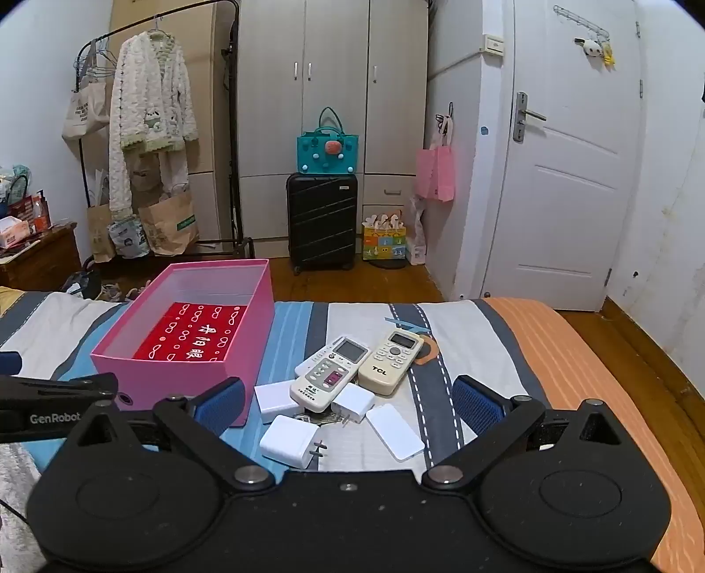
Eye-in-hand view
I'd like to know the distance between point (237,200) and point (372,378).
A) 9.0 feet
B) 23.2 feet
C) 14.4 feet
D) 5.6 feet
D
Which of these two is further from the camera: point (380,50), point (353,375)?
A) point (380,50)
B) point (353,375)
A
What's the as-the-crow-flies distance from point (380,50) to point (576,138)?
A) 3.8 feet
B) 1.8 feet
A
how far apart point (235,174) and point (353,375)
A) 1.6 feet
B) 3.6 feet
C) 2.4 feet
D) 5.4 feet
D
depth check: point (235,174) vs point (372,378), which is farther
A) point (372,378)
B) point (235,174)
B
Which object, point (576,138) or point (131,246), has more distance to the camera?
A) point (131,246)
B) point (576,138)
A
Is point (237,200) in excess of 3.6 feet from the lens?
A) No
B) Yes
B
